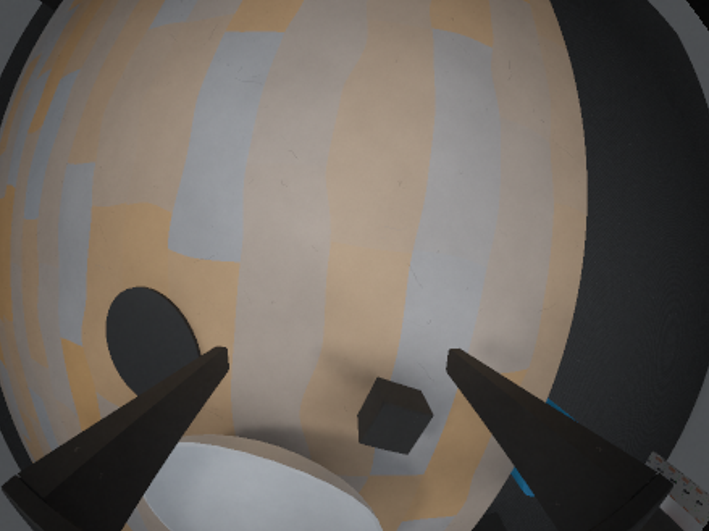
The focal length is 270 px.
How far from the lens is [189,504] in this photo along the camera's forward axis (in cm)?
15.1

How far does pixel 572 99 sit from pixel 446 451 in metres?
0.328

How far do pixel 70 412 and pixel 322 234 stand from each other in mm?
379

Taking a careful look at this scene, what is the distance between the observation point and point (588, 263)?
2.811 ft

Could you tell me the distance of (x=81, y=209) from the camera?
0.507 ft

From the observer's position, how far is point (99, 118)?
0.149 metres

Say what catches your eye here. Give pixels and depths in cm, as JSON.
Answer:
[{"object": "coaster", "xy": [147, 338], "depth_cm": 16.0}, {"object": "bowl", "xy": [264, 509], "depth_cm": 17.3}, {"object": "block", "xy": [393, 417], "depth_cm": 13.8}]

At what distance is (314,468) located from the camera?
0.419 feet

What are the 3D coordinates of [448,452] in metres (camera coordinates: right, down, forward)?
(0.078, 0.151, 0.178)

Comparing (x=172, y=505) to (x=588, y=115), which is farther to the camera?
(x=588, y=115)

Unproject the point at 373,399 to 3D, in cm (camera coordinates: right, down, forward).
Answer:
(1.3, 8.2, 15.4)

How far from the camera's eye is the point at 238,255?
163 millimetres

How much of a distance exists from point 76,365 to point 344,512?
298mm

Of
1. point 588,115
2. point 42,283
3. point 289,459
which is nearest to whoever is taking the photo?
point 289,459

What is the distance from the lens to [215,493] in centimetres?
16.9

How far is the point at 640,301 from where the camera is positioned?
88.6cm

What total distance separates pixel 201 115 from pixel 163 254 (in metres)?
0.104

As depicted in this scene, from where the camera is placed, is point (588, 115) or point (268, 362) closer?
point (268, 362)
